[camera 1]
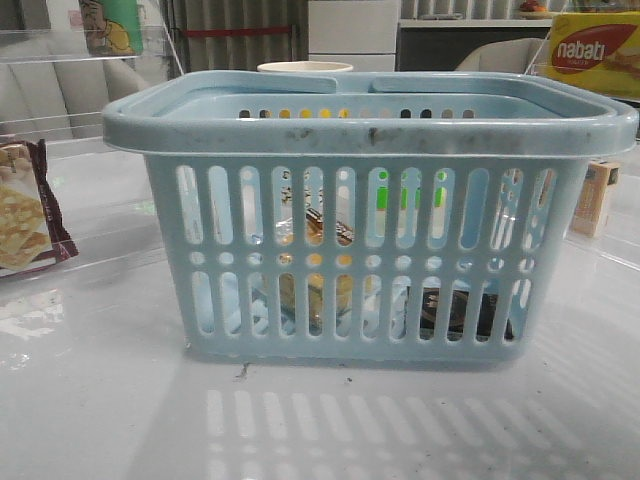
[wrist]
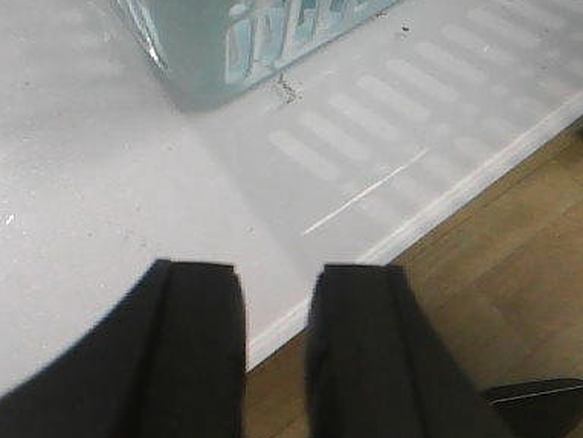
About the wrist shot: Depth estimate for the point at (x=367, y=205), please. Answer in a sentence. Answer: I'd estimate 0.366 m.
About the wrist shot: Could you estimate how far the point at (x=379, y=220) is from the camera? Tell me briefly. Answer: Approximately 0.363 m.
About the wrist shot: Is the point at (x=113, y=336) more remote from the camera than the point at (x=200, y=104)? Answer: no
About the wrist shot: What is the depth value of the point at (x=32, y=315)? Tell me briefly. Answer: Looks like 0.341 m.
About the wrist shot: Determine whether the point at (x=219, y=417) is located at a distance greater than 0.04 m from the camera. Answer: yes
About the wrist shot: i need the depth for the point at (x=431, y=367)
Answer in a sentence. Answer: I'd say 0.092 m.
